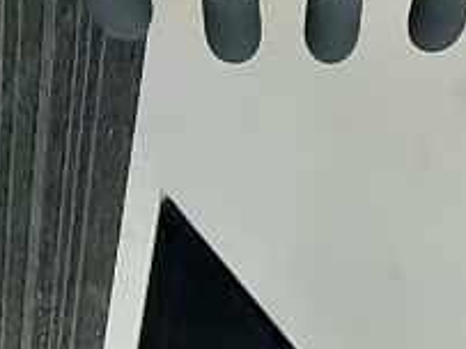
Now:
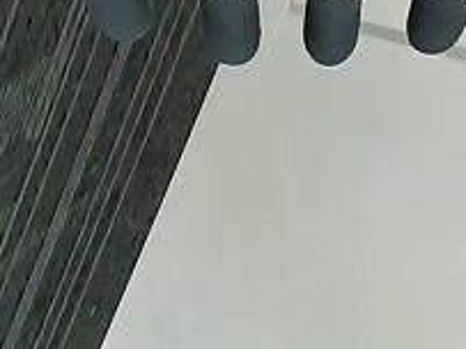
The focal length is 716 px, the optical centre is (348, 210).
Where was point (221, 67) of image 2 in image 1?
out of view
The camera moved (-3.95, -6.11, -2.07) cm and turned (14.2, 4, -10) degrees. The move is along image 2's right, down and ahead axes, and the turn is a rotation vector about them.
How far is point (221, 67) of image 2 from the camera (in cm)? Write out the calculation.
Match in image 1: out of view, so can't triangulate
Estimated depth ~ 88.5 cm
